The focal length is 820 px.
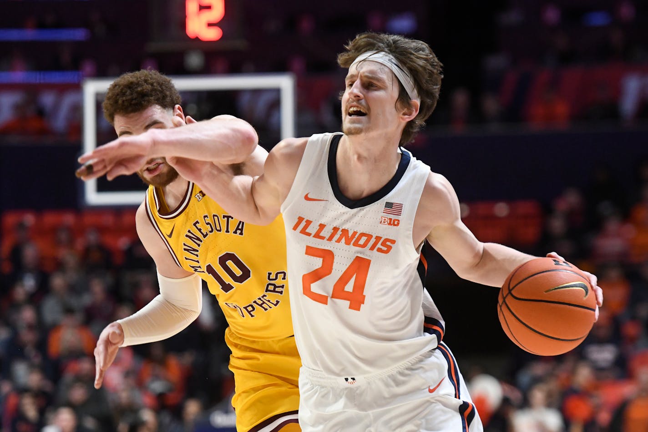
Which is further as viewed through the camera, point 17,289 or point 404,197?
point 17,289

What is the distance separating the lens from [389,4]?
742 inches

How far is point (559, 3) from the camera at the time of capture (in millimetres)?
17812

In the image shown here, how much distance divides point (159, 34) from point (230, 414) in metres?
4.04

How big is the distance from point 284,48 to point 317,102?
4240 millimetres

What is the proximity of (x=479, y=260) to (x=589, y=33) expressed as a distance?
46.6 feet

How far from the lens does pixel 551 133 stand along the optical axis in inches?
527

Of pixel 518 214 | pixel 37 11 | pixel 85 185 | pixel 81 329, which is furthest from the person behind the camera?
pixel 37 11

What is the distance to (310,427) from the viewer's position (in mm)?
3684

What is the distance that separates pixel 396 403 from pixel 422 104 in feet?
4.48

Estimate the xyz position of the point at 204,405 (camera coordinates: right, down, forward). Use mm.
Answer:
(-1519, 2407, 10453)

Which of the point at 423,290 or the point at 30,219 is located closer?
the point at 423,290

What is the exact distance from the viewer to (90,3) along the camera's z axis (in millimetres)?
18172

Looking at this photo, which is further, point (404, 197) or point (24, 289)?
point (24, 289)

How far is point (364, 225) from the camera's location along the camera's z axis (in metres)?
3.58

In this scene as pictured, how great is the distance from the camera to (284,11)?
61.7 feet

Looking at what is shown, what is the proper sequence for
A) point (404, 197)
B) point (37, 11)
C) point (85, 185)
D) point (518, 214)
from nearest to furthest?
point (404, 197) → point (85, 185) → point (518, 214) → point (37, 11)

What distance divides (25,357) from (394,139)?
878 centimetres

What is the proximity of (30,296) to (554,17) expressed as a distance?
39.0ft

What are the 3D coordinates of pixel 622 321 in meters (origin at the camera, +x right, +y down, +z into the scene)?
(4.04, 1.43, 11.13)

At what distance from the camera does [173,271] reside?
4.50 meters

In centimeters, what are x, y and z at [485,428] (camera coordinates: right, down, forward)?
(190, 250, 966)

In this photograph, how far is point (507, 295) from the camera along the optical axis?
384 centimetres
